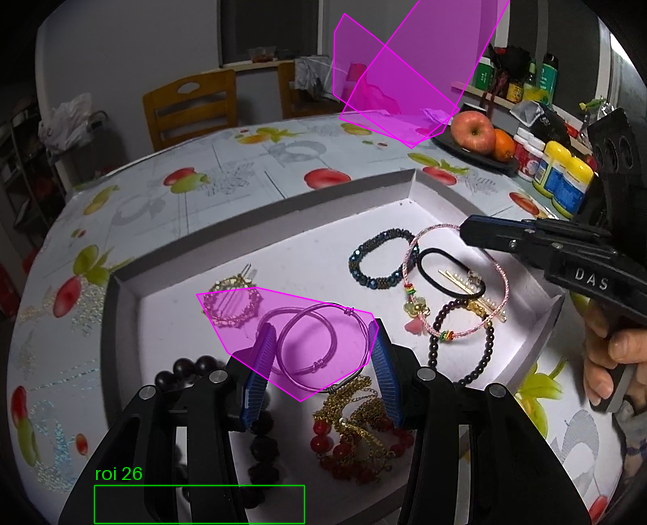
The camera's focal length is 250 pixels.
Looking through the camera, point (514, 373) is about 0.109 metres away.
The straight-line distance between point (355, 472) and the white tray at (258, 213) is 0.177 metres.
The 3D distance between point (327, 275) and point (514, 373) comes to 0.147 metres.
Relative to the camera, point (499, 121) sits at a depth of 0.649 metres.
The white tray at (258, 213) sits 0.178 metres from the camera.
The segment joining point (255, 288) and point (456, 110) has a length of 1.130 metres.
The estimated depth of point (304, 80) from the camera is 0.840 metres.
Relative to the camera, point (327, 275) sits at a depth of 0.181 metres.
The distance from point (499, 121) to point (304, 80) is 0.813 metres.
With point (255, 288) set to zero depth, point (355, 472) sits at -0.082 metres.
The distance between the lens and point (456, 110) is 0.808 metres.
